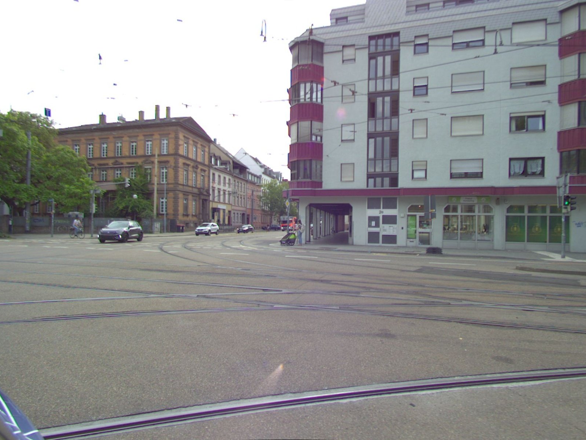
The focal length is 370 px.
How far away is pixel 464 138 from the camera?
23841mm

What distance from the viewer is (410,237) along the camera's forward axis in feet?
82.1

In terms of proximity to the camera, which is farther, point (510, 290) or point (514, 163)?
point (514, 163)

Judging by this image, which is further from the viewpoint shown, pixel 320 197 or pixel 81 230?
pixel 81 230

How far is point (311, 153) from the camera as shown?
2613cm

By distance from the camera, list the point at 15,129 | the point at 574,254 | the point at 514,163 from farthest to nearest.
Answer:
the point at 15,129
the point at 514,163
the point at 574,254

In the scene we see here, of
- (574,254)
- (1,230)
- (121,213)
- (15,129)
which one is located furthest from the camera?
(121,213)

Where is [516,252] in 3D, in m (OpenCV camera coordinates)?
(13.58, 1.88, 22.26)

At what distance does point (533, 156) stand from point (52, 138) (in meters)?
55.1

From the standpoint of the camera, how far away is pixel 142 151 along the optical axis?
2134 inches

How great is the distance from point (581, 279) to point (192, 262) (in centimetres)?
1204

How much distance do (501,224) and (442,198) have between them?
3.84m

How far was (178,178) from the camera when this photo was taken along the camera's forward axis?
52.7 meters

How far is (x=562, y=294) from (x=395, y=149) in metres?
20.7

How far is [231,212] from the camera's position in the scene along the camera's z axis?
245 ft

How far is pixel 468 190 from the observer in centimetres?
2262

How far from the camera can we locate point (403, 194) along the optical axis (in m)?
23.8

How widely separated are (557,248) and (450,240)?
6.01m

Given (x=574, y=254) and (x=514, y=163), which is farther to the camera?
(x=514, y=163)

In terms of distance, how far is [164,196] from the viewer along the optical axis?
5313 cm

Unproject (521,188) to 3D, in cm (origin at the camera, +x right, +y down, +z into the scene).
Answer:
(1359, -182, 2179)

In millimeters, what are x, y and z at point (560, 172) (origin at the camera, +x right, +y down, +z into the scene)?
(16200, -2776, 22221)

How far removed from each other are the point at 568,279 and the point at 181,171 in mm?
50051
